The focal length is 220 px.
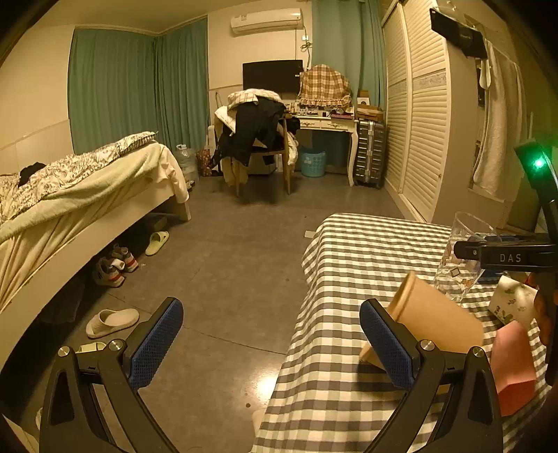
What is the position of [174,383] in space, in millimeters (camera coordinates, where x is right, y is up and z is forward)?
(-317, -477, 538)

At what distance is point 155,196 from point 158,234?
251 millimetres

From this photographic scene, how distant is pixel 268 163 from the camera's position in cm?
216.3

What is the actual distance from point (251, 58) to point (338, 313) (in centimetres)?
285.3

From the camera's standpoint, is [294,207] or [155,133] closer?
[155,133]

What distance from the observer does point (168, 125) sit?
269.9cm

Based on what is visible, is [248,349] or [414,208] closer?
[248,349]

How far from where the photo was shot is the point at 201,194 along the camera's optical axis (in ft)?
6.415

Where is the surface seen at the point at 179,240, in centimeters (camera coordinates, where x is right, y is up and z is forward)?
(-58.4, -1.0, 128.1)

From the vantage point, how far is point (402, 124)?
4.758 feet

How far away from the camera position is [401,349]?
0.064m

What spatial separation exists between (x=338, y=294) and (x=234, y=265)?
2.882 feet

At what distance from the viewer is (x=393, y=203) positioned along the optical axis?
1.693 meters

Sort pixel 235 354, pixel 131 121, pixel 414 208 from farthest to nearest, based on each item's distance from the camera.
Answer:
pixel 131 121, pixel 414 208, pixel 235 354

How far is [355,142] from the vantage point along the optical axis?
71.52 inches

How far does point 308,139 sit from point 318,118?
0.450m

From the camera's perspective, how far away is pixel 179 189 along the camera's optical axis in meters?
1.281

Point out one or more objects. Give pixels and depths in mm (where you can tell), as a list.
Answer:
- blue basket (313, 161): 2192 mm
- white desk (327, 124): 1808 mm
- suitcase (369, 153): 1832 mm
- louvred wardrobe (418, 115): 1115 mm
- bed (80, 188)
